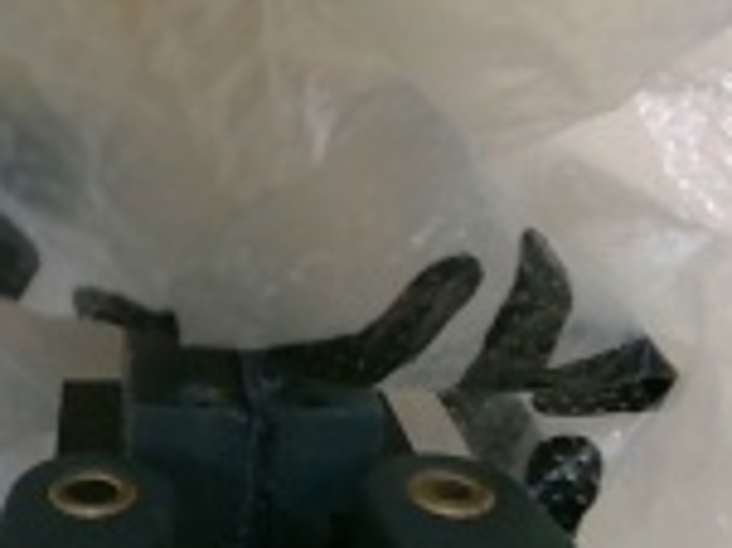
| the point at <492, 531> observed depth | 7.2 centimeters |
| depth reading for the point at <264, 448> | 8.1 centimeters |
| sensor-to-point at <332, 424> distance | 8.1 centimeters |
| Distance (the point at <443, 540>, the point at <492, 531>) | 0.4 centimeters |
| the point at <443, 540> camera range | 7.0 centimeters |
